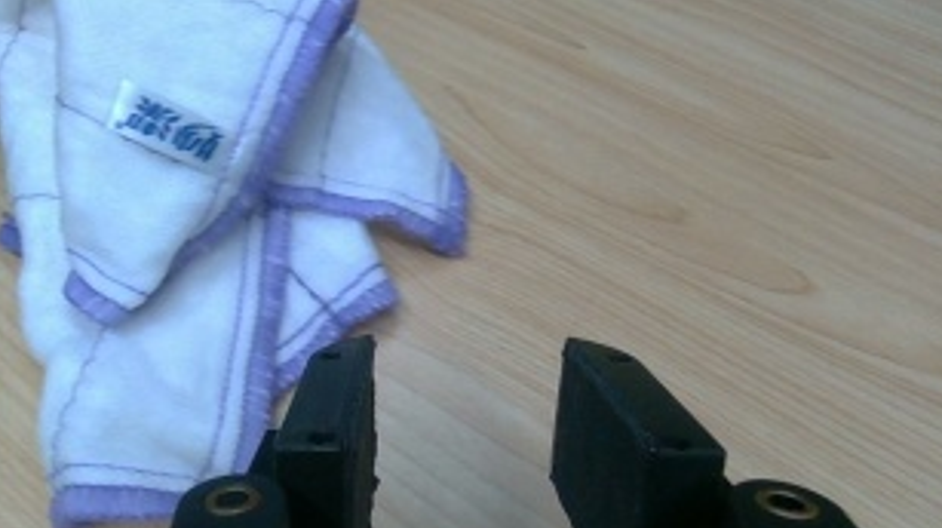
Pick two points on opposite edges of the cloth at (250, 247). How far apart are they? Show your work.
True size ≈ 12.2 cm
Opposite edges: (24, 264), (468, 232)
Apparent size = sqrt((468 - 24)^2 + (264 - 232)^2) = 445 px
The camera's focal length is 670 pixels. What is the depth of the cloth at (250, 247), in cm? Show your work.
Distance = focal length * true size / apparent size = 670 * 12.2 / 445 = 18.4 cm
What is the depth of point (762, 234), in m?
0.21
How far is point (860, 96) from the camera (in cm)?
25.1
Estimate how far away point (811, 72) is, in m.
0.26
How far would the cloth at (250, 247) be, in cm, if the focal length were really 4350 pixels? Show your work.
Distance = focal length * true size / apparent size = 4350 * 12.2 / 445 = 119.3 cm
